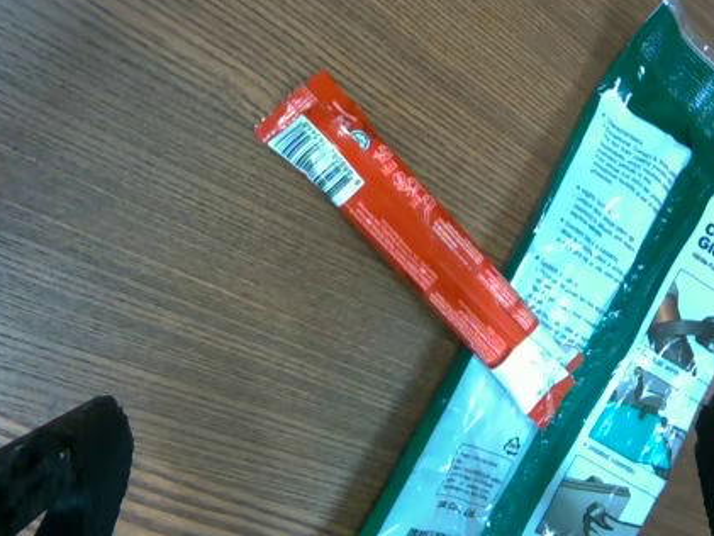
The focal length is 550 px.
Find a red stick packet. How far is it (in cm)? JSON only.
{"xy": [319, 131], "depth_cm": 19.3}
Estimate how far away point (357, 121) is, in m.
0.197
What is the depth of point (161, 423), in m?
0.188
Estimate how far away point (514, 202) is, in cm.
22.9
